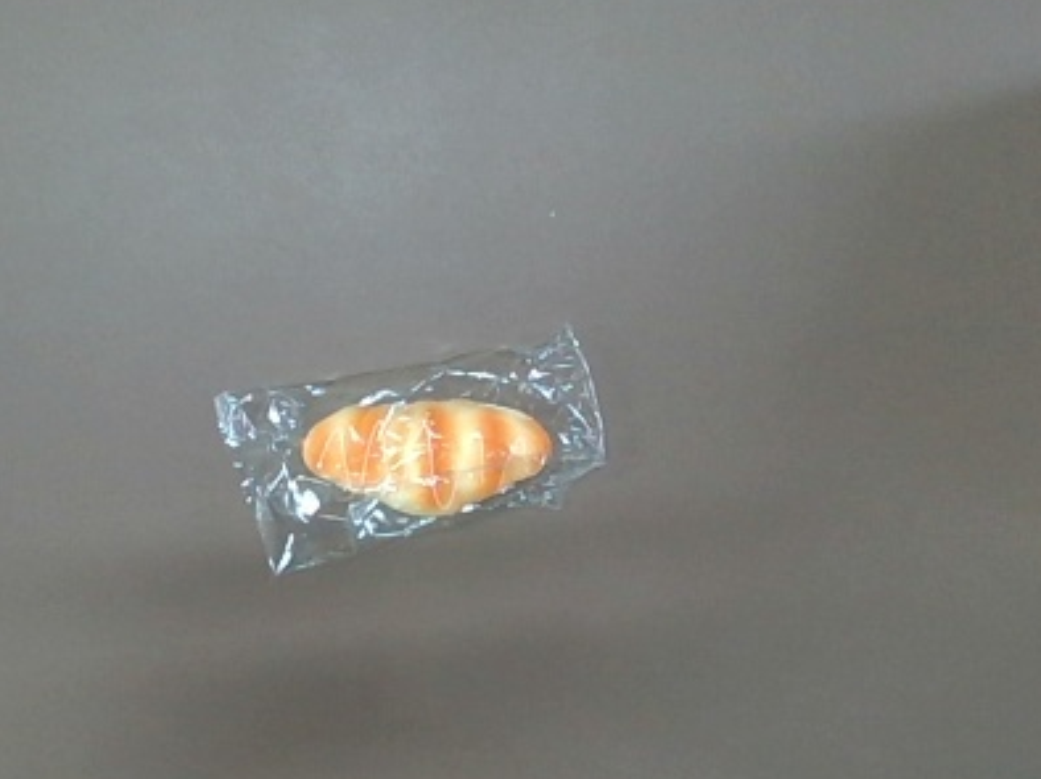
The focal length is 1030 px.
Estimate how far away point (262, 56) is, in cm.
52.8
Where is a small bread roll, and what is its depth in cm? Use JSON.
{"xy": [429, 444], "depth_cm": 53.6}
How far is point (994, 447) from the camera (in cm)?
56.9
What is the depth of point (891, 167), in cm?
54.3
